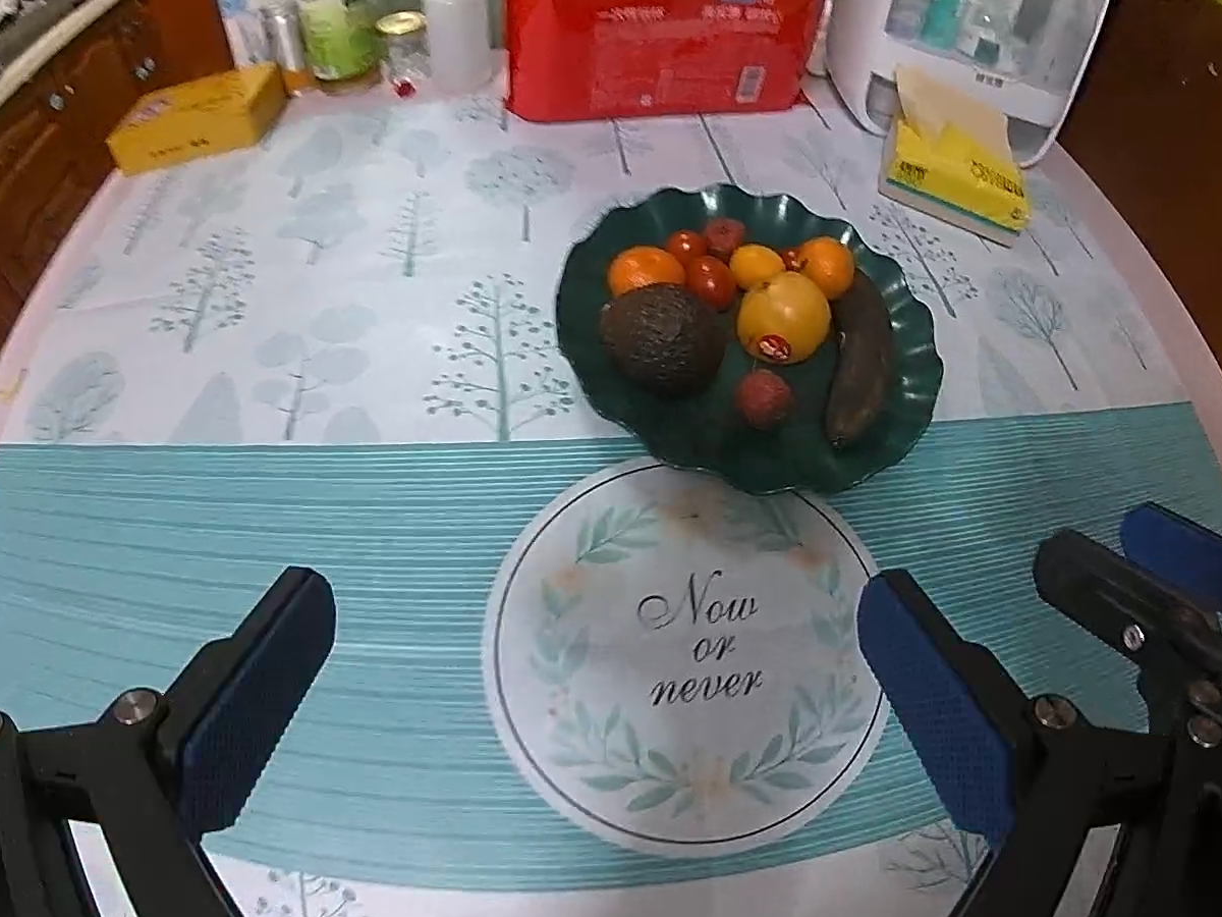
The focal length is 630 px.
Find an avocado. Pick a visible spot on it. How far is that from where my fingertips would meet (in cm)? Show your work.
Where the fingertips would meet: at (587, 560), depth ≈ 13.1 cm
Avocado: at (663, 338), depth ≈ 31.2 cm
Ahead = object depth - fingertip depth = 31.2 - 13.1 = 18.1 cm
Right of the fingertips ≈ 3.8 cm
Down from the fingertips ≈ -6.4 cm
Total distance = √(ahead² + right² + down²) = √(18.1² + 3.8² + (-6.4)²) = 19.6 cm
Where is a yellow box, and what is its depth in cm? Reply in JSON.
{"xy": [216, 113], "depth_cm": 48.1}
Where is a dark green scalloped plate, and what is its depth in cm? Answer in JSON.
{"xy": [703, 430], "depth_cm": 33.8}
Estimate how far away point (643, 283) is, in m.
0.360
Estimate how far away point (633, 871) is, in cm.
21.4
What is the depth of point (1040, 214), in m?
0.498
